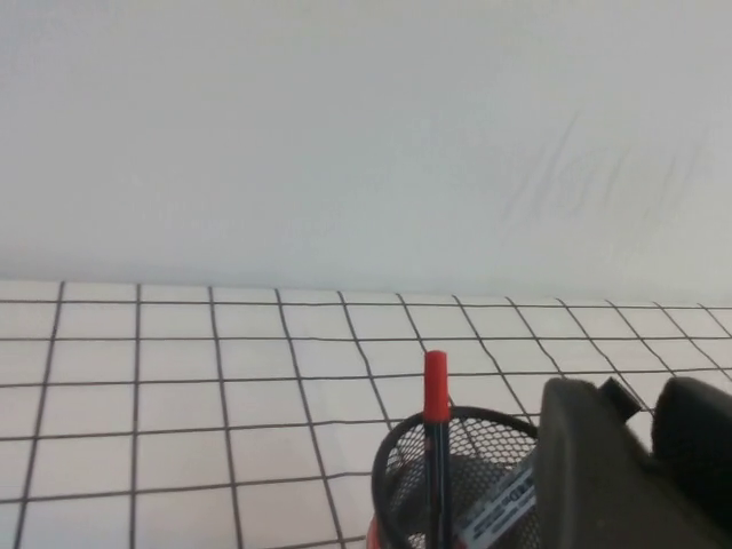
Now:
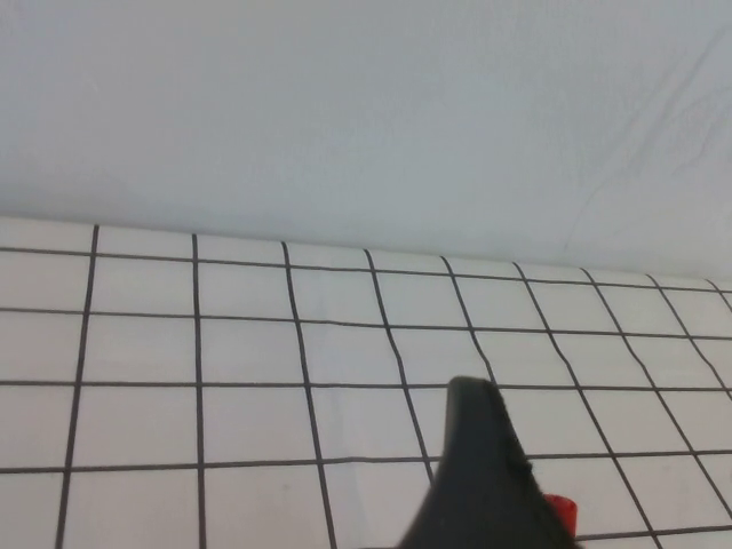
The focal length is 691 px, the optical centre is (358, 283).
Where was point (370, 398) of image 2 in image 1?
[345, 385]
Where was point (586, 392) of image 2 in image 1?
[507, 376]
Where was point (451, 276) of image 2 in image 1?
[403, 305]
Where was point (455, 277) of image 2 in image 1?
[407, 305]
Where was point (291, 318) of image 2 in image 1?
[284, 337]
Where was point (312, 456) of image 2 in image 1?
[305, 421]
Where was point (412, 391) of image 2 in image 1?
[376, 380]
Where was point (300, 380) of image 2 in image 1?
[293, 375]
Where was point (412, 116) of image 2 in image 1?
[361, 187]
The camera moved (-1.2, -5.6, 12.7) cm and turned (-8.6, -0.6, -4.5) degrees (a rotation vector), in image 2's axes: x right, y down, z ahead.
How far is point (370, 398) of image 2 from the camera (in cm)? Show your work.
In image 1: (345, 385)
Lens distortion: small
Without the rotation = (345, 385) rotated by (8.6, 0.6, 4.5) degrees = (349, 280)
Parallax in y = 280 - 398 = -118 px
Pixels from centre = 280 - 283 = -3 px
Depth = (focal length · move down - pixels from centre · move ahead) / parallax = (691 · (-5.6) - (-3) · 12.7) / (-118) = (-3869.6 - (-38.1)) / (-118) = -3831.5 / (-118) = 32.5 cm
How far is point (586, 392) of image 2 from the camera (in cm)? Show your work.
In image 1: (507, 376)
Lens distortion: small
Without the rotation = (507, 376) rotated by (8.6, 0.6, 4.5) degrees = (509, 283)
Parallax in y = 283 - 392 = -109 px
Pixels from centre = 283 - 283 = 0 px
Depth = (focal length · move down - pixels from centre · move ahead) / parallax = (691 · (-5.6) - 0 · 12.7) / (-109) = (-3869.6 - 0) / (-109) = -3869.6 / (-109) = 35.5 cm
